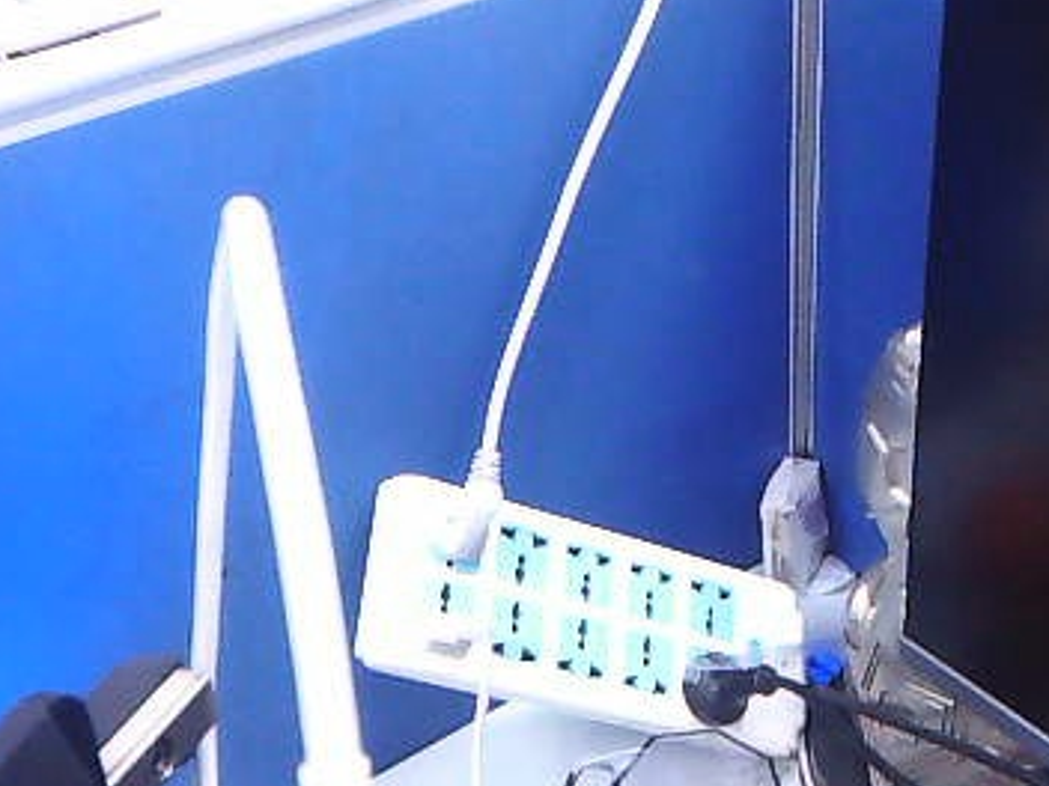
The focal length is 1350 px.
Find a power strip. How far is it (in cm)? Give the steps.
Position in the image: (582, 617)
Opposite edges: (558, 708), (602, 532)
Span in pixels = √((602 - 558)² + (708 - 532)²) = 181 px
Real span ≈ 9.8 cm
Depth = focal length × real span / span in pixels = 1350 × 9.8 / 181 = 73.1 cm
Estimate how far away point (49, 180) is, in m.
0.546
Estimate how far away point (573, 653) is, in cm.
70.6
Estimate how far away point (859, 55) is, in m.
0.709
